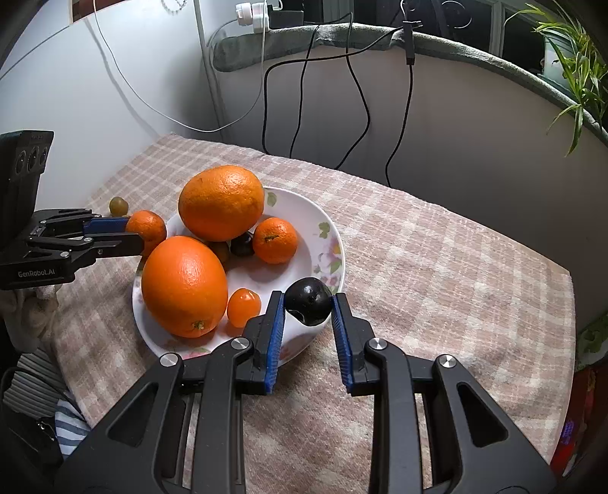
Would someone be mistaken to describe the dark plum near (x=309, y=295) as smaller than the big orange near (x=184, y=287)?
No

If the dark plum were pushed straight away from the big orange near (x=184, y=287), which way would it move from the camera's view, right or left?
Right

To separate the big orange near (x=184, y=287) from the dark plum by inserting the gripper between them, on which side of the dark plum does it enter in the image, right or left?
Left

